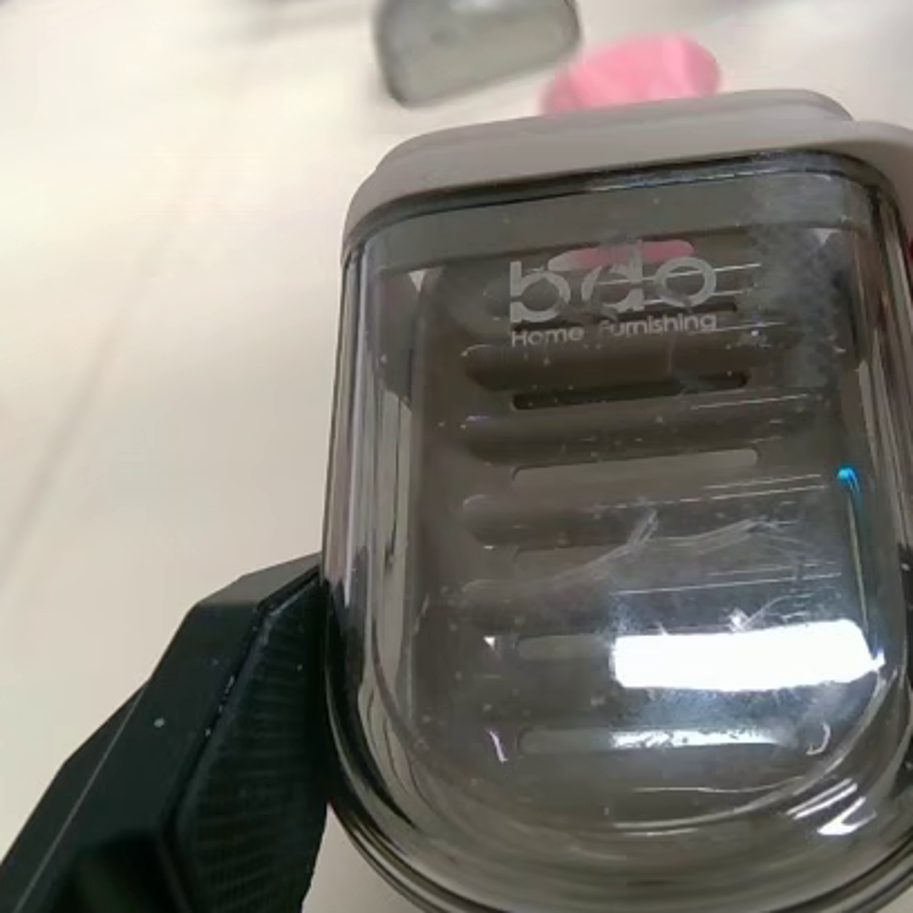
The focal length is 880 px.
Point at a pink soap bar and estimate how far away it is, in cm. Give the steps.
Location: (652, 68)
Edges: (555, 79), (715, 62)
Span in the image = sqrt((715 - 555)**2 + (79 - 62)**2) = 161 px
Physical span ~ 4.4 cm
Depth = focal length * physical span / span in the image = 880 * 4.4 / 161 = 24.0 cm
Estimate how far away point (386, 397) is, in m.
0.095
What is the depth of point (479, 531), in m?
0.089
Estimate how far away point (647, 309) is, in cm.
9.3
